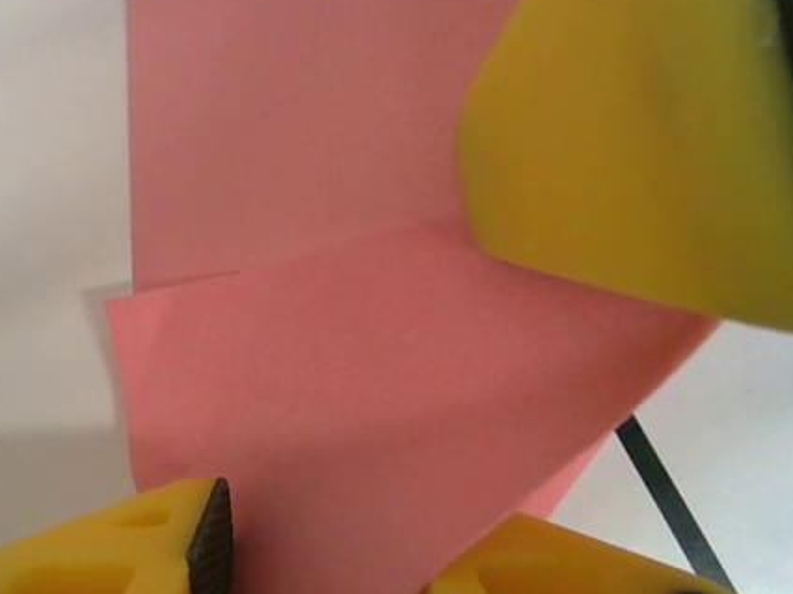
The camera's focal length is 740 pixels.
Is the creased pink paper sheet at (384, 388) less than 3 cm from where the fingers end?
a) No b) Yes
b)
